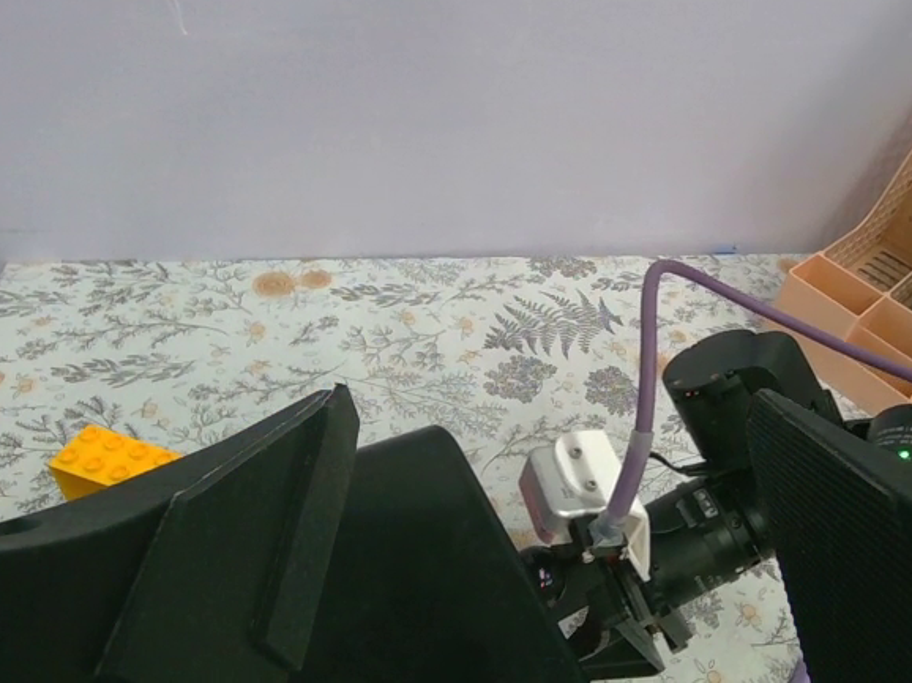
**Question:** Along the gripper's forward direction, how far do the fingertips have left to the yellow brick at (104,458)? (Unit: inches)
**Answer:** 4.0 in

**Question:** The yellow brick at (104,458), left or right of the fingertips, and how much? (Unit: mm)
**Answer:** left 257 mm

